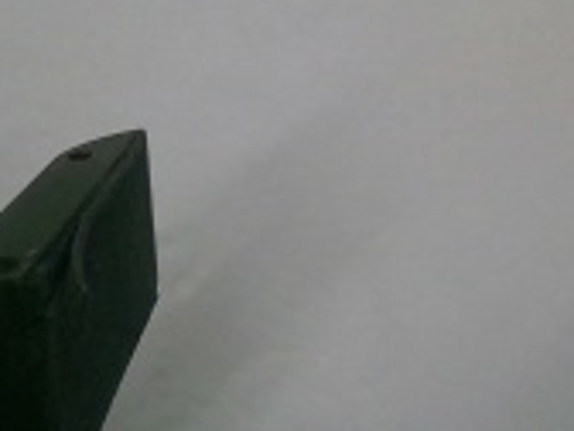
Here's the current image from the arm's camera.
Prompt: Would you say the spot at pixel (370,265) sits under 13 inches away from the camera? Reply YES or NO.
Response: YES

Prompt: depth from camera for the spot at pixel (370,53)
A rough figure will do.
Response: About 7 inches

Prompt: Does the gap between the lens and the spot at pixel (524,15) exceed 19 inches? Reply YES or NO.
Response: NO

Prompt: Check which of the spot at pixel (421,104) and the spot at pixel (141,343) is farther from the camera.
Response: The spot at pixel (421,104)

